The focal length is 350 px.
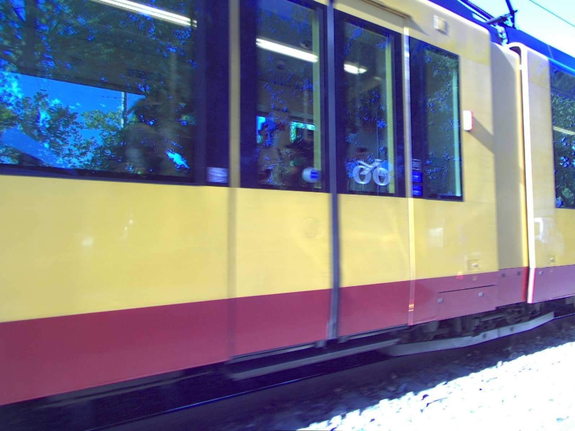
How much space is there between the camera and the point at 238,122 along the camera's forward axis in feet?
7.37

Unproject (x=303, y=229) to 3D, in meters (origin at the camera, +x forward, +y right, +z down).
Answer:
(2.43, 0.11, 0.09)

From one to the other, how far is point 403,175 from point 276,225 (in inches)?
48.2

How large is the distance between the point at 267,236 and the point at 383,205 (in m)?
1.04

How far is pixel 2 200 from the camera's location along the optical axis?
169 cm

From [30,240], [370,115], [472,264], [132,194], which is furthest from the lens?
[472,264]

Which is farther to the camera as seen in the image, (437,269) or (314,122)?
(437,269)

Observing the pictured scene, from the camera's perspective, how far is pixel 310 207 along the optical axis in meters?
2.47

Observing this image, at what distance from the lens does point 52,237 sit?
1.77m

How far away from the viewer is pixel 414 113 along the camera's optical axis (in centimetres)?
302

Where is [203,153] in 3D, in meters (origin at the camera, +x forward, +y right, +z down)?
(2.15, -0.50, -0.36)

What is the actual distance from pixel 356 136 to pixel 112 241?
2160 millimetres

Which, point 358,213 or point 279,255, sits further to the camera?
point 358,213

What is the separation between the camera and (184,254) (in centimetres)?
205

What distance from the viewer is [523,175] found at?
3822 millimetres

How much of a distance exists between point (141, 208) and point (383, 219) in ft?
5.77

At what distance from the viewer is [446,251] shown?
3.12 metres

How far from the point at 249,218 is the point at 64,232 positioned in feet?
3.19

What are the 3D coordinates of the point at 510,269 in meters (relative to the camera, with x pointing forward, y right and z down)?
(3.63, 2.35, 0.54)

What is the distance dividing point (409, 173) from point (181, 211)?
190cm

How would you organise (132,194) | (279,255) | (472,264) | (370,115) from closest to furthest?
(132,194) → (279,255) → (370,115) → (472,264)

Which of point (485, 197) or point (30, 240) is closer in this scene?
point (30, 240)

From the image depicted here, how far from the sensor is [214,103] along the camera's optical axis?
2.08m
